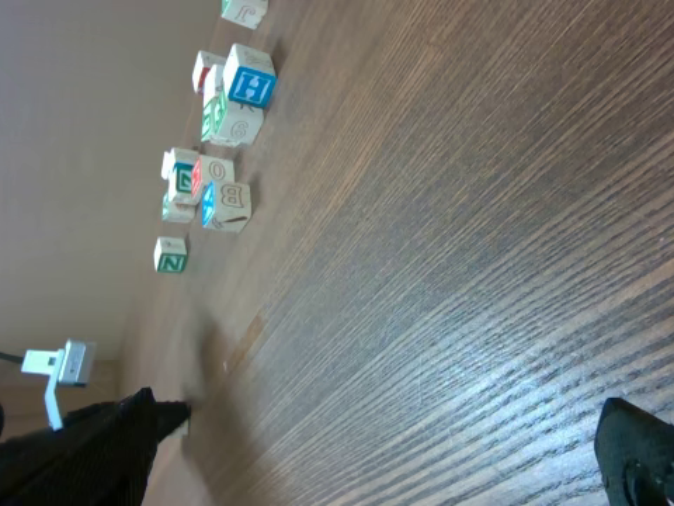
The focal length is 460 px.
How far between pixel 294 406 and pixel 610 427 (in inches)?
8.32

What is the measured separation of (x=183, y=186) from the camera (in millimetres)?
493

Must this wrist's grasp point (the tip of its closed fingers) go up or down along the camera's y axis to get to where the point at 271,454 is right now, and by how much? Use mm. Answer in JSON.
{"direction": "down", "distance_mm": 94}

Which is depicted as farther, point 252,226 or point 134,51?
point 134,51

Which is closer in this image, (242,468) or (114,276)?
(242,468)

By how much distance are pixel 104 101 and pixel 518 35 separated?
56.5 cm

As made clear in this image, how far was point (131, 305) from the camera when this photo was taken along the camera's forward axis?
2.986 ft

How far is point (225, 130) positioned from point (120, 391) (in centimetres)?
79.7

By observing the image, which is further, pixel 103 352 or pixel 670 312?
pixel 103 352

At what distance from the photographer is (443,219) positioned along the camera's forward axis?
175mm

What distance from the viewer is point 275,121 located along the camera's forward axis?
341mm

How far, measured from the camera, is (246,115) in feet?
1.173

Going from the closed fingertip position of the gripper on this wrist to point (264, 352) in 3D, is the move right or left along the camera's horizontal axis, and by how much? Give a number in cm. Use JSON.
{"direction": "left", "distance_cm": 5.7}

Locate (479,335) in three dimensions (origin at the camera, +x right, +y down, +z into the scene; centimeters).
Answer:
(5.0, 2.9, 15.5)

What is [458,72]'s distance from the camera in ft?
0.576

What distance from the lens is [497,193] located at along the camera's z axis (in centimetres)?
15.3

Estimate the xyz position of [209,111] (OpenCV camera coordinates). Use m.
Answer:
(-0.105, -0.119, 0.392)

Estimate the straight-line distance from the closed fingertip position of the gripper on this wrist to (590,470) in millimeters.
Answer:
68

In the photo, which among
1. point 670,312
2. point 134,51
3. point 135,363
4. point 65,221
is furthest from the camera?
point 135,363

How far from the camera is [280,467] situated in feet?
0.921

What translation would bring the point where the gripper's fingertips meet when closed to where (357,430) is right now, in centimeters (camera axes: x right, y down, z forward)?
(0.2, 4.9, 11.9)

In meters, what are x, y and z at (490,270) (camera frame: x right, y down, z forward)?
(0.053, 0.006, 0.153)

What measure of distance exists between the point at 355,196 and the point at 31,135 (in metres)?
0.540

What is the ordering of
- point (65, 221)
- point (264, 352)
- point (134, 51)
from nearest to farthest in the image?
point (264, 352), point (134, 51), point (65, 221)

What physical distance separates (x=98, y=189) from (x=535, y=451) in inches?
27.67

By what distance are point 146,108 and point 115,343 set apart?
61.8cm

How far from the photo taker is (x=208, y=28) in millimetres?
541
